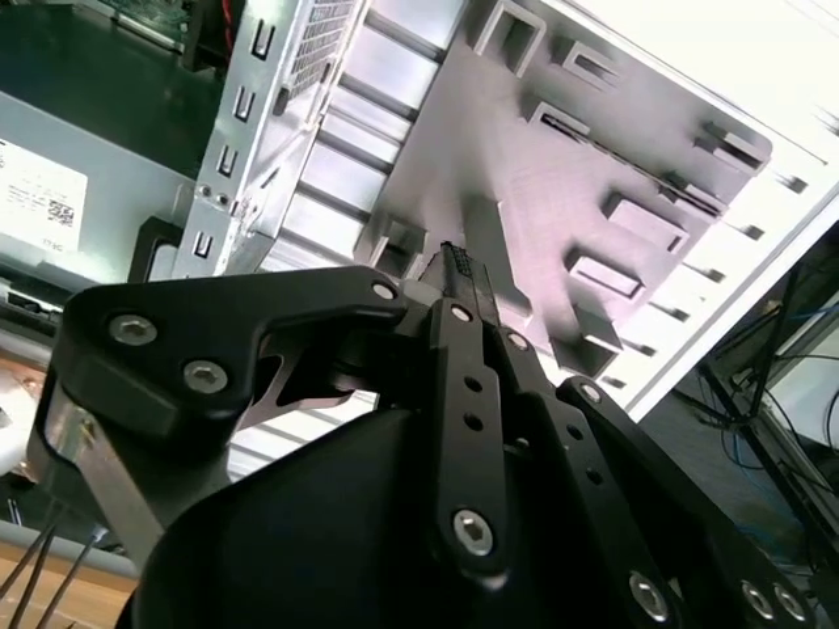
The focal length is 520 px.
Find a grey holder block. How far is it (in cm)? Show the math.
Position in the image: (526, 26)
Opposite edges: (485, 22), (535, 50)
Span in pixels = sqrt((535 - 485)^2 + (50 - 22)^2) = 57 px
Actual span: about 3.0 cm
Depth = focal length * actual span / span in pixels = 520 * 3.0 / 57 = 27.4 cm
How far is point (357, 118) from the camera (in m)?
0.342
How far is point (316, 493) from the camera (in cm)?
6.8
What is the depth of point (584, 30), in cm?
30.5
